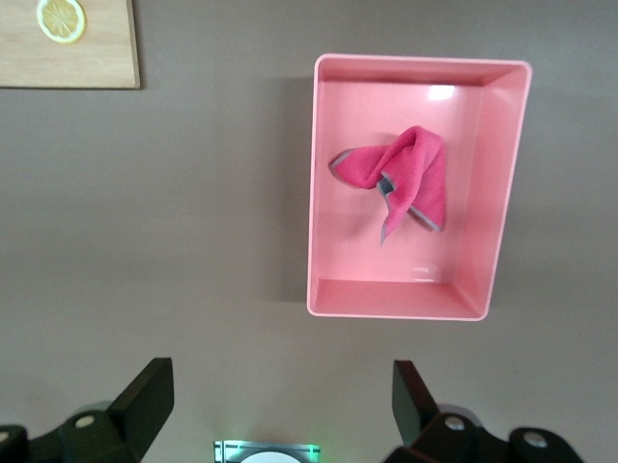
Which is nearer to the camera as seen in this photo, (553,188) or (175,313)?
(553,188)

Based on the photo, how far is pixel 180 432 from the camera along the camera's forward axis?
681 mm

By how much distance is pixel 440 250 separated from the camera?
57.7 centimetres

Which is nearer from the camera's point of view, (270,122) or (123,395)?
(123,395)

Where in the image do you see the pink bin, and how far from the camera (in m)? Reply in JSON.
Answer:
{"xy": [406, 300], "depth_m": 0.535}

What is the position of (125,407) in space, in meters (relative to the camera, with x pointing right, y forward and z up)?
(-0.057, 0.113, -0.053)

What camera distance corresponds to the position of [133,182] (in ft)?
1.81

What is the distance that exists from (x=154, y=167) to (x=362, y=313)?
0.36 m

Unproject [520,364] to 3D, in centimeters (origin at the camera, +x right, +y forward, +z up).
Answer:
(35.7, 63.1, -22.4)

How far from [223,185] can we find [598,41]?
544mm

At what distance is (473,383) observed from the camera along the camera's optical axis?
643 mm

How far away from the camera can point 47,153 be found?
539 millimetres

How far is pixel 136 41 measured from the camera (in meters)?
0.50

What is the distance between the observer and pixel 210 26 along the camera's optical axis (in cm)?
49.1

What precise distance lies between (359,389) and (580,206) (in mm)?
456

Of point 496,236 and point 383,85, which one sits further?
point 383,85

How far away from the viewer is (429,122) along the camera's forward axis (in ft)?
1.72

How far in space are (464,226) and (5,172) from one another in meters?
0.69
